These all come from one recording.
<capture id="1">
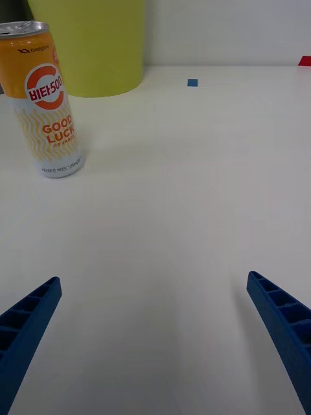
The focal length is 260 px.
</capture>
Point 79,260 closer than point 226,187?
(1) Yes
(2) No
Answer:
(1) Yes
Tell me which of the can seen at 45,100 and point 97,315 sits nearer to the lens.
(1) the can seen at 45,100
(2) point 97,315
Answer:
(2) point 97,315
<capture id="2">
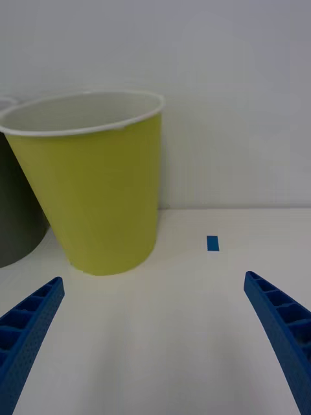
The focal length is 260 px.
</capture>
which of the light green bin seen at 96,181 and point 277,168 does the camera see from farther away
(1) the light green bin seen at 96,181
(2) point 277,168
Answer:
(2) point 277,168
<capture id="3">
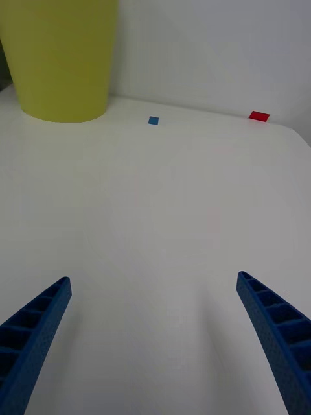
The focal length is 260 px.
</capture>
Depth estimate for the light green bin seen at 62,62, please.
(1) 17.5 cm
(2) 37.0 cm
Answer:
(2) 37.0 cm
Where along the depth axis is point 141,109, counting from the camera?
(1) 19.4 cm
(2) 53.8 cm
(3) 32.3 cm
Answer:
(2) 53.8 cm
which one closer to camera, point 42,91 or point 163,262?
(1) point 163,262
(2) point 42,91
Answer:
(1) point 163,262
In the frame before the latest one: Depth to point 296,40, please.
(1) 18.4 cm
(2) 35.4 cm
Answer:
(2) 35.4 cm
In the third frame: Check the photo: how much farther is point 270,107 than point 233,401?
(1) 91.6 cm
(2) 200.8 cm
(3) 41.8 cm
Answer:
(3) 41.8 cm
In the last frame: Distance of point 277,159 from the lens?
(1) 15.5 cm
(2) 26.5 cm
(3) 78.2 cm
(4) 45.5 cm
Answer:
(4) 45.5 cm
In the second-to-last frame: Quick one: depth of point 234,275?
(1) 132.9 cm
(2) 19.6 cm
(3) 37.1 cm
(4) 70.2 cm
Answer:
(3) 37.1 cm
